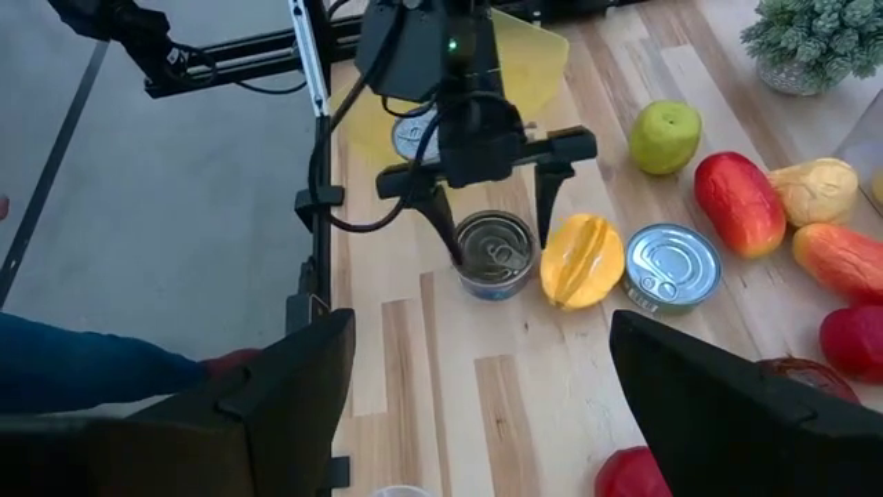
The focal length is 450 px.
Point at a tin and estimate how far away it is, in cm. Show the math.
Location: (493, 258)
Endpoints: (497, 210), (500, 299)
Apparent span = √((500 - 497)² + (299 - 210)²) = 89 px
Actual span ≈ 8.9 cm
Depth = focal length × actual span / apparent span = 450 × 8.9 / 89 = 45.0 cm
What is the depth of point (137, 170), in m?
1.837
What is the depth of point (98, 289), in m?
1.573
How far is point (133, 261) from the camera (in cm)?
161.4
